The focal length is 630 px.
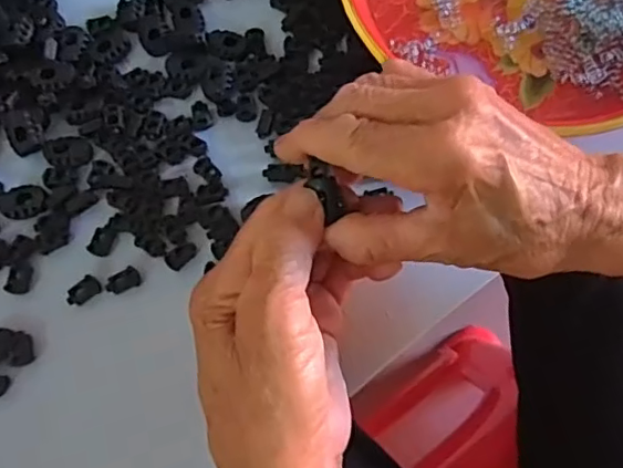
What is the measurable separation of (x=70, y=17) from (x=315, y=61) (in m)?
0.14

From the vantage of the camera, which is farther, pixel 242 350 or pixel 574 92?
pixel 574 92

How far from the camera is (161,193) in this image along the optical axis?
1.074 ft

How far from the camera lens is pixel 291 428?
0.738 ft

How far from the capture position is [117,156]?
330 millimetres

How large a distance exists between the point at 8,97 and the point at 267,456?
228 mm

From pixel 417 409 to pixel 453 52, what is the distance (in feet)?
1.76

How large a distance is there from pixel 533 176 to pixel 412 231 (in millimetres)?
52

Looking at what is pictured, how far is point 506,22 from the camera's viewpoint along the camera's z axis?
33.1cm

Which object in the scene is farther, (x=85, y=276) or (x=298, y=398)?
(x=85, y=276)

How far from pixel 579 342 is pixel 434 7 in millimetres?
297

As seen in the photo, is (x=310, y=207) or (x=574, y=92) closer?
(x=310, y=207)

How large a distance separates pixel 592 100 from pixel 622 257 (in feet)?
0.41

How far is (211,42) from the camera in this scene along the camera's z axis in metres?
0.34

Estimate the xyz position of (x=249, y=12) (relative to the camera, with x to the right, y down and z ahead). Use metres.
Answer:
(-0.035, -0.126, 0.348)

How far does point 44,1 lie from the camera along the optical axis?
0.35m

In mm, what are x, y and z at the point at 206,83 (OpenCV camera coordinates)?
(-56, -81, 336)

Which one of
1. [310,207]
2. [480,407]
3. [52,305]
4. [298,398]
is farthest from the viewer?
[480,407]

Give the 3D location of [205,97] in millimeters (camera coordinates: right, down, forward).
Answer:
(-57, -73, 335)

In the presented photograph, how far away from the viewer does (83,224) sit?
32.5 cm

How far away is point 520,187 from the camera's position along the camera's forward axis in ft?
0.73

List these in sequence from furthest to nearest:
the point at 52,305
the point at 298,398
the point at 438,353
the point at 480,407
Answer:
the point at 438,353, the point at 480,407, the point at 52,305, the point at 298,398

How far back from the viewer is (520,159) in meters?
0.22
